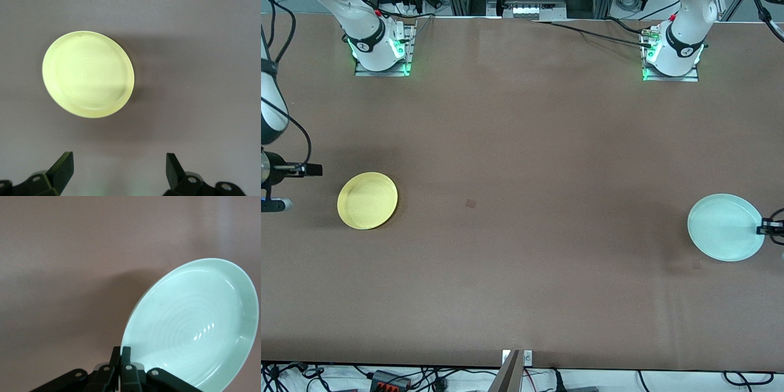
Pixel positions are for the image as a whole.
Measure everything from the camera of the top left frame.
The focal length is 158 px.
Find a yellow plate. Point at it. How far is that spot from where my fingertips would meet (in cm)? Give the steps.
Where the fingertips would meet: at (121, 156), depth ≈ 16.4 cm
Yellow plate: at (87, 74), depth ≈ 33.6 cm
Ahead = object depth - fingertip depth = 33.6 - 16.4 = 17.2 cm
Right of the fingertips ≈ -8.2 cm
Down from the fingertips ≈ -11.1 cm
Straight-line distance = √(ahead² + right² + down²) = √(17.2² + (-8.2)² + (-11.1)²) = 22.1 cm
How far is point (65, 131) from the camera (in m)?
0.400
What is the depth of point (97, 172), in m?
0.460
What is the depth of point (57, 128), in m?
0.395
